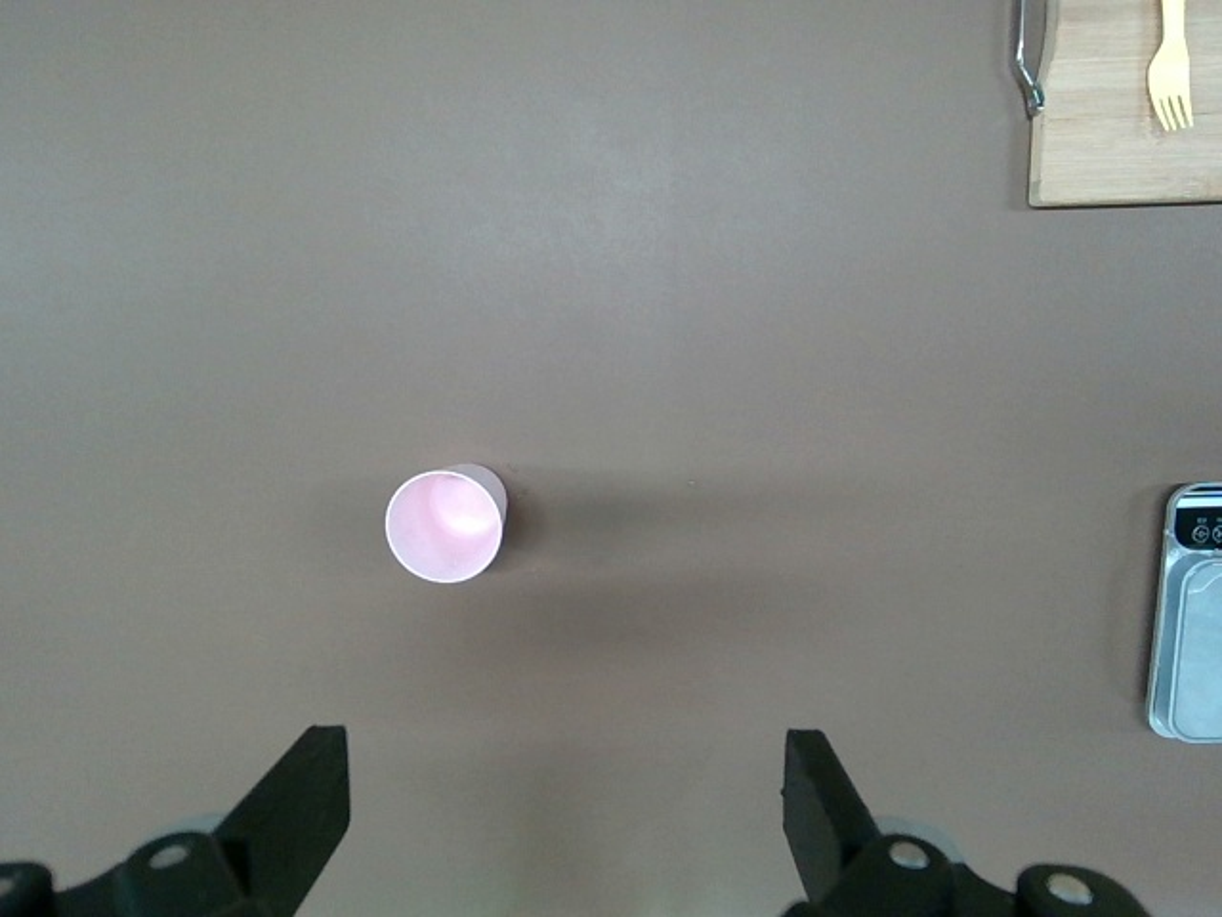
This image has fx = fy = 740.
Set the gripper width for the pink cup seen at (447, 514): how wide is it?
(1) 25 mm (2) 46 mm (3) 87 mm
3
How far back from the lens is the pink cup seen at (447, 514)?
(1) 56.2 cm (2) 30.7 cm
1
